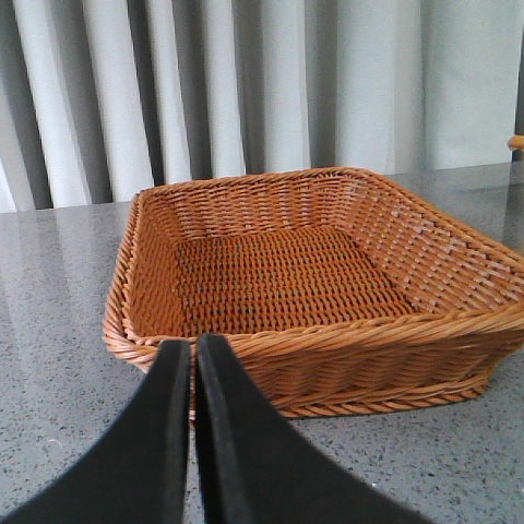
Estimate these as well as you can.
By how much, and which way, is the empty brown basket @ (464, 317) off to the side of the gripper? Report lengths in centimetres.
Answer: right 12.5
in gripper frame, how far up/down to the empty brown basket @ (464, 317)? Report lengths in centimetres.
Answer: down 5.1
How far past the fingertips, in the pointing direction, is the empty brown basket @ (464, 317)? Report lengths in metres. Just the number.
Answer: 0.126
